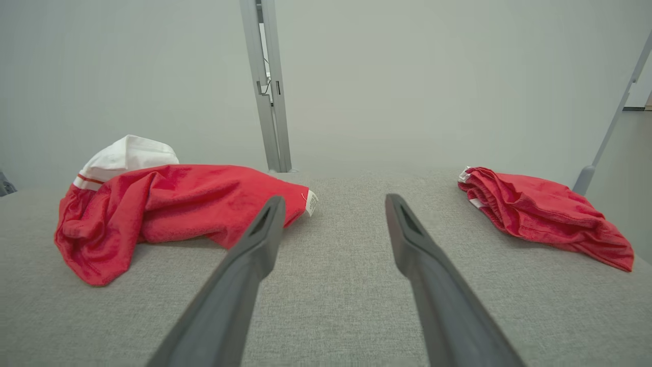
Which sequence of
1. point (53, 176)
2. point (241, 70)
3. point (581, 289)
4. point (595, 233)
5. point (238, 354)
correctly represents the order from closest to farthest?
point (238, 354)
point (581, 289)
point (595, 233)
point (241, 70)
point (53, 176)

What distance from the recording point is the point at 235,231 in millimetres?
266

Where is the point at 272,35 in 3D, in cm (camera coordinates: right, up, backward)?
(-13.5, 37.0, -62.9)

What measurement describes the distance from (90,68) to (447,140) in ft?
3.402

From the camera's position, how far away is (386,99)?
69.6 centimetres

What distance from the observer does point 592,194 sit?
31.49 inches

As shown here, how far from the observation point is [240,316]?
6.4 cm

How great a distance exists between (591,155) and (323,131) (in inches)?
33.28

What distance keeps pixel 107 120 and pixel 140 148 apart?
58.9cm

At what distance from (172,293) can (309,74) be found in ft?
1.951

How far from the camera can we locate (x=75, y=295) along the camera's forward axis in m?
0.237

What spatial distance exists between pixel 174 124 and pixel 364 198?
0.651 m

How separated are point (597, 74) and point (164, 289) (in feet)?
3.489

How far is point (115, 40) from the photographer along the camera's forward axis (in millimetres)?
633

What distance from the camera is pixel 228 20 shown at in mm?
613

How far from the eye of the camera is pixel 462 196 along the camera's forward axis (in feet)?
1.264

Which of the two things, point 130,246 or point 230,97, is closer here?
point 130,246

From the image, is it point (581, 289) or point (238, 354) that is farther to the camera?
point (581, 289)

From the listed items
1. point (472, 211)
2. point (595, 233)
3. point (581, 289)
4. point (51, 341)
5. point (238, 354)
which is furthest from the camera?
point (472, 211)

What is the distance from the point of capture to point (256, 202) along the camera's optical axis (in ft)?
0.900

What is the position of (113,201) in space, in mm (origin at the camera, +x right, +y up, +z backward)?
(-243, -22, -282)

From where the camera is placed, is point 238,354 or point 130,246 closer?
point 238,354

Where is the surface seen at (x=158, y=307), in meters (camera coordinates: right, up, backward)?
(-0.153, -0.115, -0.226)
